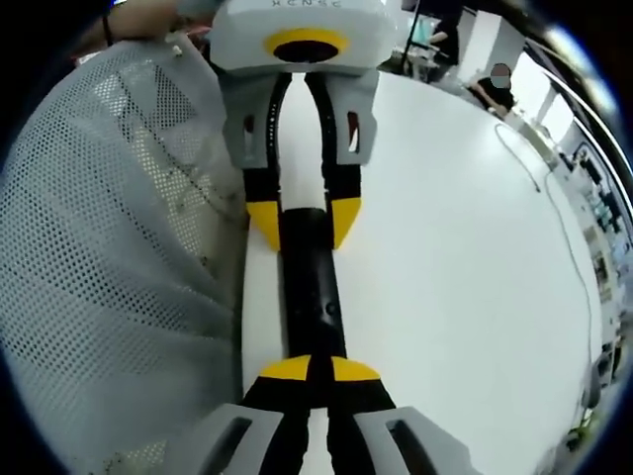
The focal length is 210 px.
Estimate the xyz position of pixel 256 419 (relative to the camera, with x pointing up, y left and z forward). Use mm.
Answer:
(-54, 20, 51)

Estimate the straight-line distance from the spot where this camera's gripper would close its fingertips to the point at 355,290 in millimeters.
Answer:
47

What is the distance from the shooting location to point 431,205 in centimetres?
20.4

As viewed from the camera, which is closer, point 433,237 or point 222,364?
point 222,364

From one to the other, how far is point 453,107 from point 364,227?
0.578m

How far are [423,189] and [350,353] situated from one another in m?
0.194

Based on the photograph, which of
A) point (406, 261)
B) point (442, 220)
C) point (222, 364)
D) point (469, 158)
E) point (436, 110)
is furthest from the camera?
point (436, 110)

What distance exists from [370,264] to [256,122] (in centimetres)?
13.5

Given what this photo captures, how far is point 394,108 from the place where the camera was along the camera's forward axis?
0.311 metres

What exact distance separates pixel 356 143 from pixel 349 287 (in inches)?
4.11

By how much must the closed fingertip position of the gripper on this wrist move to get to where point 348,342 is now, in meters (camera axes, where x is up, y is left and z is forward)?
(-0.008, -0.012, 0.015)

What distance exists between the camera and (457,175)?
0.775 ft

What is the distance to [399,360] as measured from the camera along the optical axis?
0.450ft

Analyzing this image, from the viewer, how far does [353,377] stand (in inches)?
3.30

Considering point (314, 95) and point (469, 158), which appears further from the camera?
point (469, 158)

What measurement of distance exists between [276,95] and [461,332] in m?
0.229

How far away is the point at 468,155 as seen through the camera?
0.270 metres

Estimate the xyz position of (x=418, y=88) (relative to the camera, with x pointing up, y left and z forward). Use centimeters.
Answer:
(50.1, -30.6, 42.1)

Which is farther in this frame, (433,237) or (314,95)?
(433,237)

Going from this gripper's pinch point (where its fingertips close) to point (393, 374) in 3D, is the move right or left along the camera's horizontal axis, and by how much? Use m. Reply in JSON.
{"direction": "right", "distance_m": 0.046}

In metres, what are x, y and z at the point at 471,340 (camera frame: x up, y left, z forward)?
(-0.079, -0.143, 0.143)

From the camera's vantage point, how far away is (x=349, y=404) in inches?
2.53

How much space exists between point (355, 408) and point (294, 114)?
0.345m

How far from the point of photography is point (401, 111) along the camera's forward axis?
12.15 inches

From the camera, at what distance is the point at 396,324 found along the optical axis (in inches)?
5.88

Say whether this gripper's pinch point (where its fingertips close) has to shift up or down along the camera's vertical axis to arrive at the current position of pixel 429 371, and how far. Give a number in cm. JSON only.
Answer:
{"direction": "down", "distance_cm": 3.8}

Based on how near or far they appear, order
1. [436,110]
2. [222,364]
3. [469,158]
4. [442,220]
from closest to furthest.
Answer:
[222,364] → [442,220] → [469,158] → [436,110]
